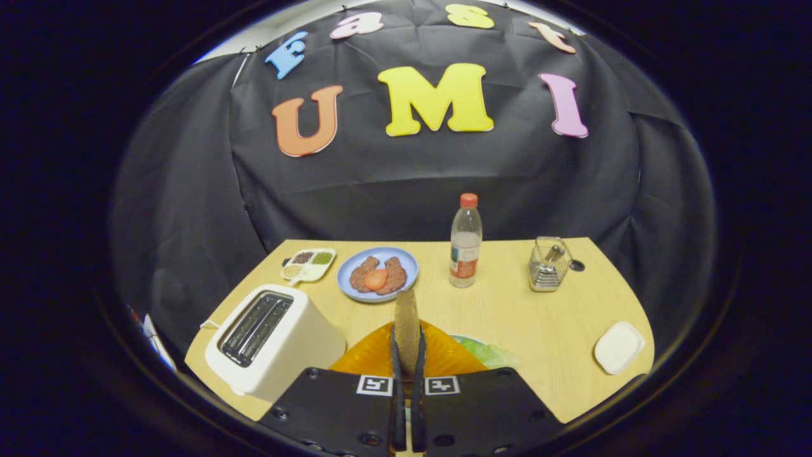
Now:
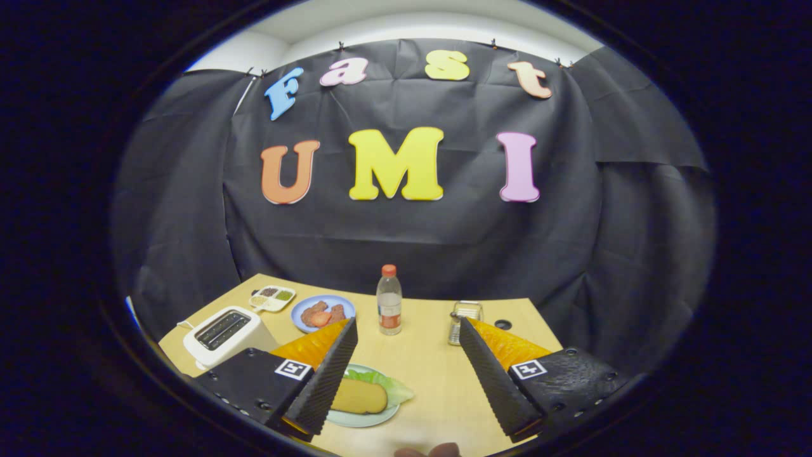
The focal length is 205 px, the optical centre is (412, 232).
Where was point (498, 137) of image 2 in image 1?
[540, 76]
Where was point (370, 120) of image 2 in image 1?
[399, 59]
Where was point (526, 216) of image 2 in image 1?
[575, 153]
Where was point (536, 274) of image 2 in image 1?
[588, 213]
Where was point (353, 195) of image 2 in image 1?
[390, 132]
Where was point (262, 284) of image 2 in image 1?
[293, 250]
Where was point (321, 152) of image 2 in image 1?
[346, 95]
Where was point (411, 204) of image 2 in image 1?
[459, 137]
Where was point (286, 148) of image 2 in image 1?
[301, 99]
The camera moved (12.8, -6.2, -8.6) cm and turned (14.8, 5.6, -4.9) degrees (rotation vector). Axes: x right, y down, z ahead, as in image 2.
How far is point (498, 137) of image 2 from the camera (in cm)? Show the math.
Same point in image 1: (540, 76)
Lens distortion: too large to triangulate
Depth ≈ 66.8 cm
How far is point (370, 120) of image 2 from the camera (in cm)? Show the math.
Same point in image 1: (399, 59)
Lens distortion: too large to triangulate
Depth ≈ 71.4 cm
